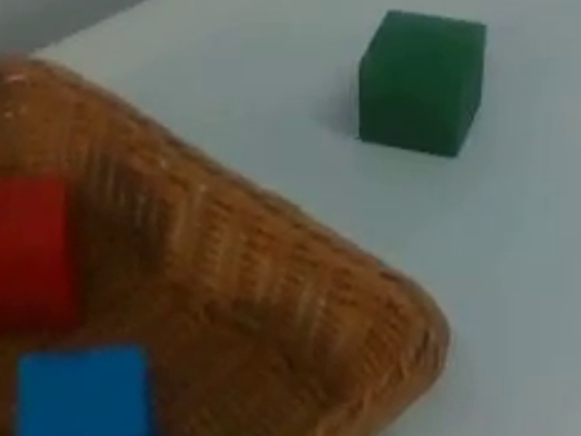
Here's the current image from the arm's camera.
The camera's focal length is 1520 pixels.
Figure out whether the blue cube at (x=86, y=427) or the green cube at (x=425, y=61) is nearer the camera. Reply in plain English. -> That's the blue cube.
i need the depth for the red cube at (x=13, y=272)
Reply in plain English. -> 0.638 m, roughly.
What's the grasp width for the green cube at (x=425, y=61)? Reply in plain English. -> I'd put it at 0.058 m.
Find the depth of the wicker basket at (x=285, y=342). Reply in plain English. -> It's 0.639 m away.
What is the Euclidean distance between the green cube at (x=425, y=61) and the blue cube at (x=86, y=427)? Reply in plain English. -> It comes to 0.276 m.
